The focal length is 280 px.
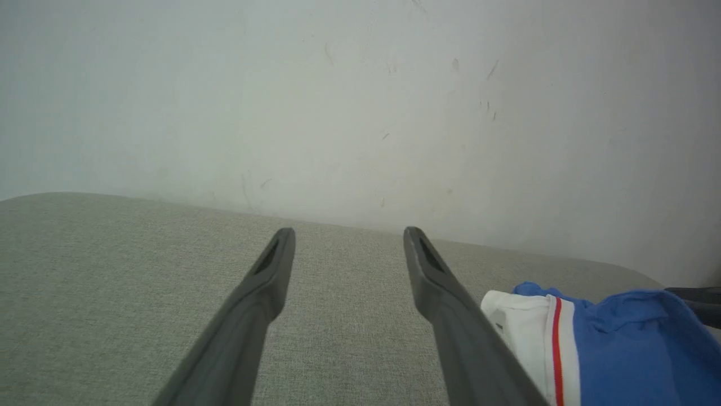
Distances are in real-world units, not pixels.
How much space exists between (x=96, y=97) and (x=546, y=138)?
0.771 metres

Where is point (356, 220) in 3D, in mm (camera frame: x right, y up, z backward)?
(-7, -51, -561)

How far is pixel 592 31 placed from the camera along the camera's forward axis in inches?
17.07

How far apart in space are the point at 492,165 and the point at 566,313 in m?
0.361

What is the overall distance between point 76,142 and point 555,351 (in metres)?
0.703

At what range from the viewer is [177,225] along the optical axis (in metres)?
0.332

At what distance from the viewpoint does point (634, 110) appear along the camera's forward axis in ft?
1.620

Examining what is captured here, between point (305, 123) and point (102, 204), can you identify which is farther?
point (305, 123)

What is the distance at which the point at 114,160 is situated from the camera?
47.5 centimetres

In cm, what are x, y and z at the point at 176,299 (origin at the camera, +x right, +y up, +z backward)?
(-15.2, -8.6, -22.8)

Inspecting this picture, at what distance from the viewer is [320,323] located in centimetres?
23.3

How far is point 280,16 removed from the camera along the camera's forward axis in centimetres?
39.9

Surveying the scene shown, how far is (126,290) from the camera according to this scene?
0.741ft

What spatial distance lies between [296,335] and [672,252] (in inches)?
37.03

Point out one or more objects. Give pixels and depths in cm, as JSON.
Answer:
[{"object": "wall", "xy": [337, 84], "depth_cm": 44.6}]

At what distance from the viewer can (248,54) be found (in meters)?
0.418

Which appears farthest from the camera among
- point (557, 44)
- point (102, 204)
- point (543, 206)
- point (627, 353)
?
point (543, 206)

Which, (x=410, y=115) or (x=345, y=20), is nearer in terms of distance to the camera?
(x=345, y=20)
